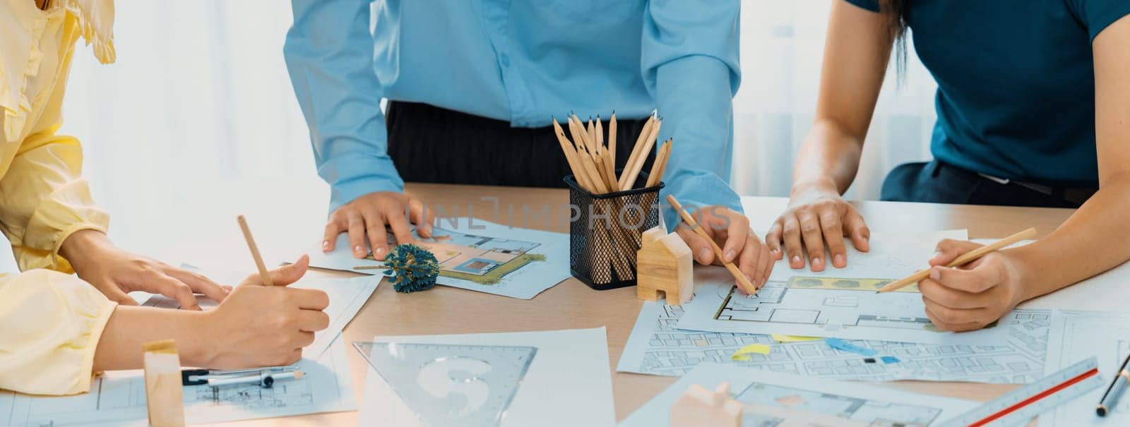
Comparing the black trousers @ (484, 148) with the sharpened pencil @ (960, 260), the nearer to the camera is the sharpened pencil.
